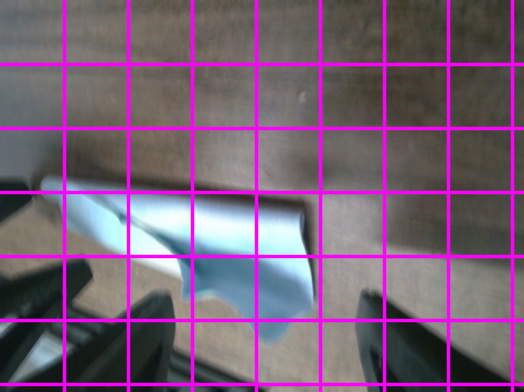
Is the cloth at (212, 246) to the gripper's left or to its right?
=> left
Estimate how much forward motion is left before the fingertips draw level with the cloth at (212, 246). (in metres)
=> about 0.048 m
